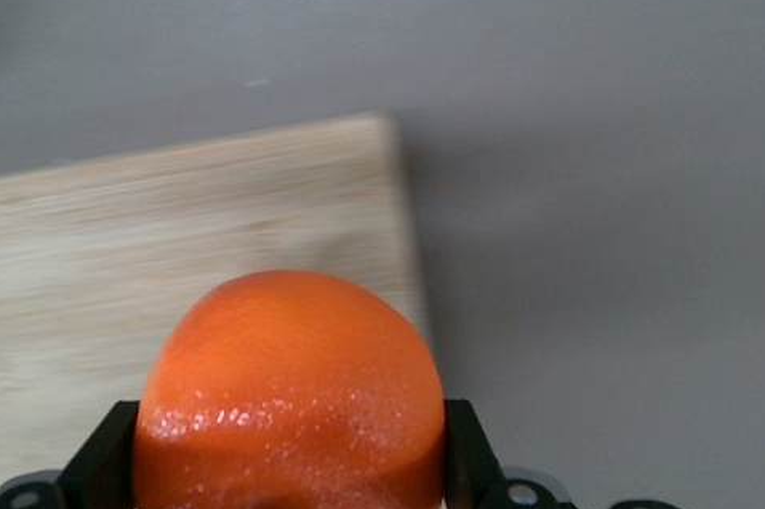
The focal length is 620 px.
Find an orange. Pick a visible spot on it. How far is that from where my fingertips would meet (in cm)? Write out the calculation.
Where the fingertips would meet: at (292, 423), depth: about 16.4 cm
Orange: at (288, 437), depth: about 12.8 cm
Ahead = object depth - fingertip depth = 12.8 - 16.4 = -3.6 cm
Right of the fingertips: about 0.2 cm
Down from the fingertips: about -1.1 cm
Distance = sqrt(ahead^2 + right^2 + down^2) = sqrt((-3.6)^2 + 0.2^2 + (-1.1)^2) = 3.8 cm
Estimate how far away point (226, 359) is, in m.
0.14
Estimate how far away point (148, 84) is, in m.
0.25
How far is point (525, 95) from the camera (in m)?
0.25
